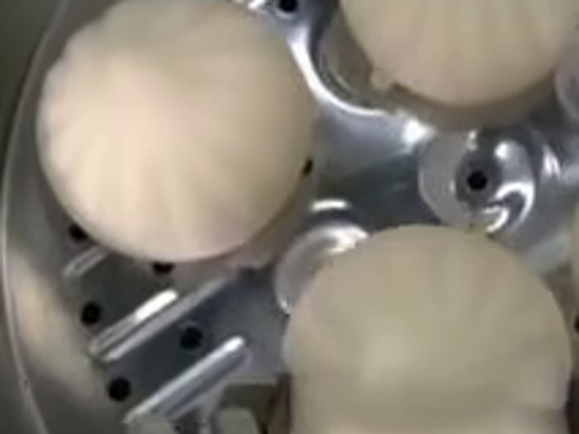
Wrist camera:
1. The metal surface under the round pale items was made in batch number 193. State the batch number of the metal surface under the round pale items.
Batch number 193.
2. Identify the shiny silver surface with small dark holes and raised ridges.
It looks like a metal steamer tray.
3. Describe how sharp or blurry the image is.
Somewhat blurry and low resolution.
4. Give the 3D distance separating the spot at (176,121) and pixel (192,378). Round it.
Close to 0.08 m.
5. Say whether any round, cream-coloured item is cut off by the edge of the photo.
Yes, at least one is.
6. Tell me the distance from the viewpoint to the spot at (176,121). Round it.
Approximately 0.24 m.
